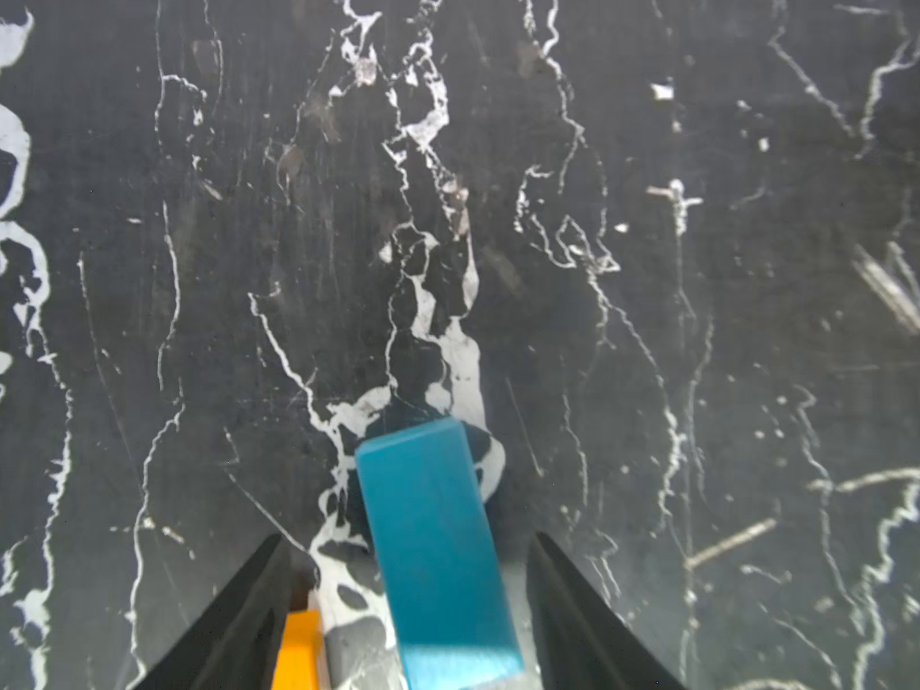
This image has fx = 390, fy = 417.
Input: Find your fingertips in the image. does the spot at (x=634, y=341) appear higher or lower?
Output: higher
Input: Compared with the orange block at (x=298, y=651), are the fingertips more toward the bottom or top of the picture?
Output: top
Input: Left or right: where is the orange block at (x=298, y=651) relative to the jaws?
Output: left
